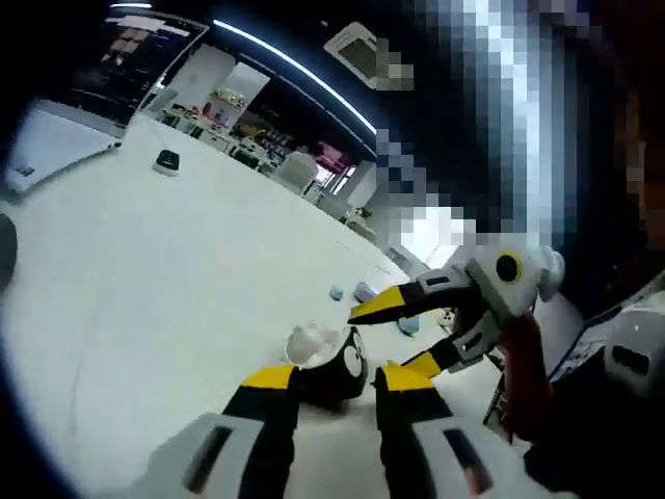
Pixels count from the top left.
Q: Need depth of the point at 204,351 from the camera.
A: about 4.0 inches
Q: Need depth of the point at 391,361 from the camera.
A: about 9.2 inches
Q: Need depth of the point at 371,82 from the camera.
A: about 81.6 inches
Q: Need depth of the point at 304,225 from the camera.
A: about 22.8 inches
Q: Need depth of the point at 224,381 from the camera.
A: about 3.7 inches
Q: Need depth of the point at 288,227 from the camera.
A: about 17.7 inches
